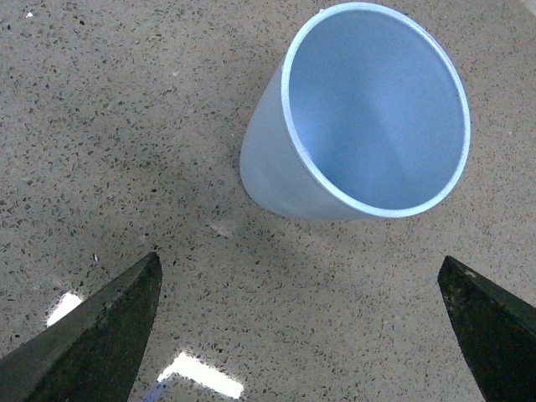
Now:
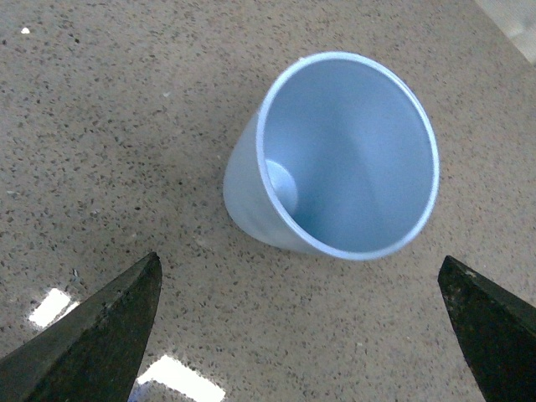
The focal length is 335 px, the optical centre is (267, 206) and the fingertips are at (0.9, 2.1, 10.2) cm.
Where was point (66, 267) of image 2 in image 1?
[86, 252]
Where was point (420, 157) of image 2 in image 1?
[448, 113]
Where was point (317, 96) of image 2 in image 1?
[336, 55]
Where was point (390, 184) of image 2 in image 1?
[417, 146]
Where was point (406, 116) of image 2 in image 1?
[431, 70]
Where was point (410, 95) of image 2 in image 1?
[435, 44]
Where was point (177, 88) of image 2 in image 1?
[186, 66]
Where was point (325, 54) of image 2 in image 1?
[344, 4]
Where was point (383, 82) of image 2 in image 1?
[405, 33]
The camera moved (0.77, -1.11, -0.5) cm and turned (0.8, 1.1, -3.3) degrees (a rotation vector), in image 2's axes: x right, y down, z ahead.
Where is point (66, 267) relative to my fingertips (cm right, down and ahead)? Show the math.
In image 1: (86, 252)
Lens distortion: small
Without the rotation = (86, 252) rotated by (-0.8, -1.1, 3.3) degrees = (75, 246)
Shift in y = 246 - 267 = -21 px
Pixels from centre = 246 - 206 = 40 px
Depth = (focal length * move down - pixels from centre * move ahead) / shift = (335 * (-1.11) - 40 * (-0.5)) / (-21) = (-371.85 - (-20)) / (-21) = -351.85 / (-21) = 16.8 cm
Right of the camera = (x - centre x) * depth / focal length = (66 - 267) * 16.8 / 335 = -10.1 cm
Down from the camera = (y - centre y) * depth / focal length = (267 - 206) * 16.8 / 335 = 3.1 cm
Offset = (right, down, depth) - fingertips = (-10.1, 3.1, 16.8) - (0.9, 2.1, 10.2) = (-11.0, 1.0, 6.6) cm
Is that point where the fingertips would close? no
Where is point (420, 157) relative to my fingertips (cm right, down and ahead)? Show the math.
In image 1: (448, 113)
Lens distortion: small
Without the rotation = (448, 113) rotated by (-0.8, -1.1, 3.3) degrees = (444, 129)
Shift in y = 129 - 157 = -28 px
Pixels from centre = 129 - 206 = -77 px
Depth = (focal length * move down - pixels from centre * move ahead) / shift = (335 * (-1.11) - (-77) * (-0.5)) / (-28) = (-371.85 - 38.5) / (-28) = -410.35 / (-28) = 14.7 cm
Right of the camera = (x - centre x) * depth / focal length = (420 - 267) * 14.7 / 335 = 6.7 cm
Down from the camera = (y - centre y) * depth / focal length = (157 - 206) * 14.7 / 335 = -2.2 cm
Offset = (right, down, depth) - fingertips = (6.7, -2.2, 14.7) - (0.9, 2.1, 10.2) = (5.8, -4.3, 4.5) cm
Is that point where the fingertips would close? no
